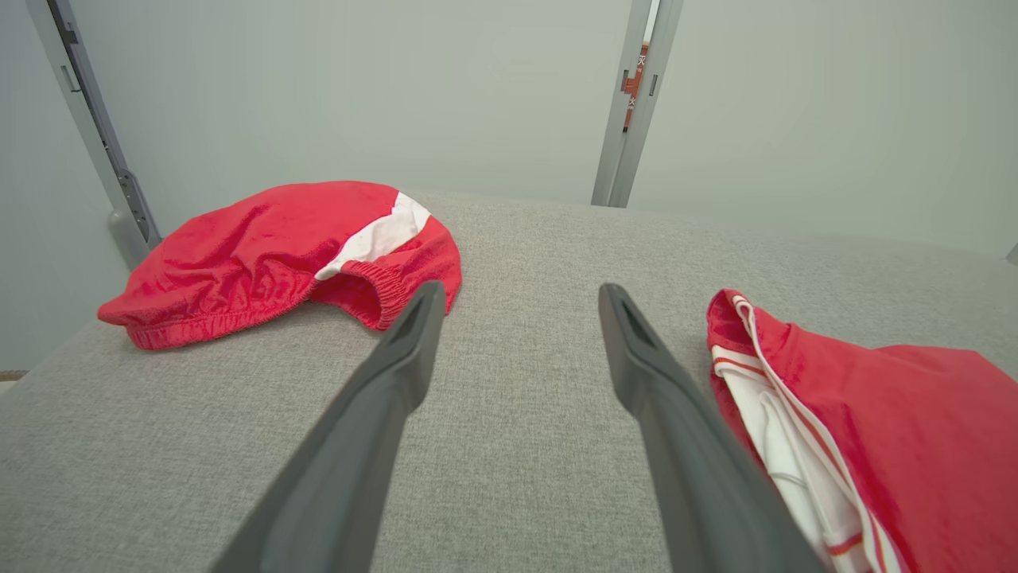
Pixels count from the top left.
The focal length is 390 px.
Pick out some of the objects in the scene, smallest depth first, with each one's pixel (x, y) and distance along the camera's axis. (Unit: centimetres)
- red and white garment: [891, 459], 17.1 cm
- red and white garment: [362, 249], 26.7 cm

